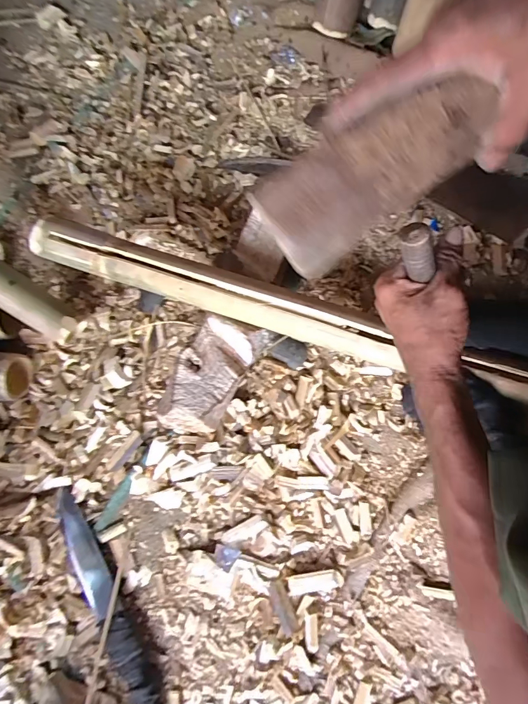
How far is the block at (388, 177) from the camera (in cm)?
25.8
